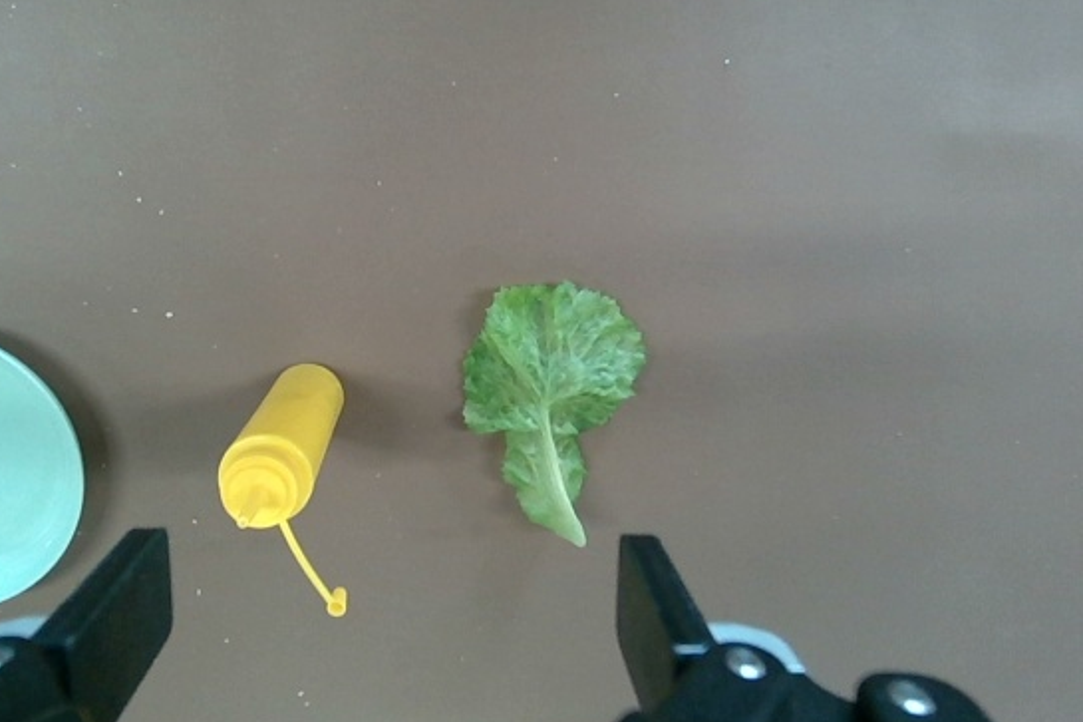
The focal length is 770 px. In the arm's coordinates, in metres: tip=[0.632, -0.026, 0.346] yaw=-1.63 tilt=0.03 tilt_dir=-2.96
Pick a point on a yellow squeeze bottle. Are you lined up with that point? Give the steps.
Yellow squeeze bottle: at (269, 472)
Spot straight below the gripper: (427, 286)
Gap right in the picture ≈ -0.074 m
Gap up in the picture ≈ -0.065 m
Picture right, in the arm's axes = (cos(yaw), sin(yaw)) = (cos(-1.63), sin(-1.63)) = (-0.059, -0.998)
Picture up, in the arm's axes = (-sin(yaw), cos(yaw)) = (0.998, -0.059)
Move = gap right × picture right + gap up × picture up = -0.074 × (-0.059, -0.998) + (-0.065) × (0.998, -0.059) = (-0.061, 0.078) m
Goal = tip + move = (0.632, -0.026) + (-0.061, 0.078) = (0.571, 0.052) m
Distance to move = √((-0.061)² + 0.078²) = 0.099 m
Lined up (within 0.02 m)? 0.099 ≥ 0.02, so no
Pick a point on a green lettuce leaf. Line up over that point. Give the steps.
Green lettuce leaf: at (555, 359)
Spot straight below the gripper: (427, 286)
Gap right in the picture ≈ 0.082 m
Gap up in the picture ≈ -0.046 m
Picture right, in the arm's axes = (cos(yaw), sin(yaw)) = (cos(-1.63), sin(-1.63)) = (-0.059, -0.998)
Picture up, in the arm's axes = (-sin(yaw), cos(yaw)) = (0.998, -0.059)
Move = gap right × picture right + gap up × picture up = 0.082 × (-0.059, -0.998) + (-0.046) × (0.998, -0.059) = (-0.051, -0.079) m
Goal = tip + move = (0.632, -0.026) + (-0.051, -0.079) = (0.581, -0.105) m
Distance to move = √((-0.051)² + (-0.079)²) = 0.094 m
Lined up to begin with (within 0.02 m)? 0.094 ≥ 0.02, so no
